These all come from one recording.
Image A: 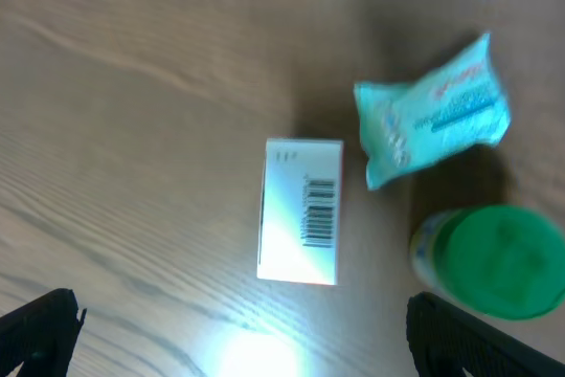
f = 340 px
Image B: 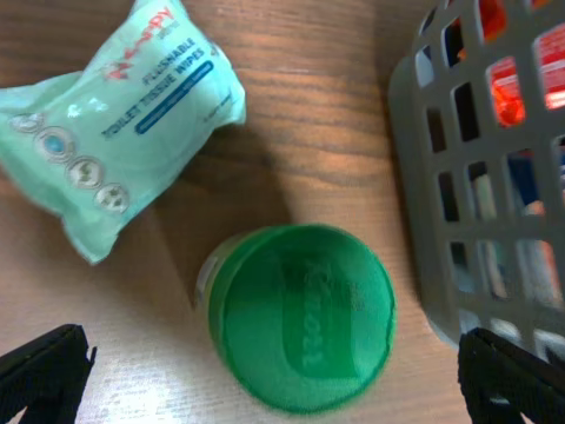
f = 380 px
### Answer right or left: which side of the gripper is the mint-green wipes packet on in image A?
right

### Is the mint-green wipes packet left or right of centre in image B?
left

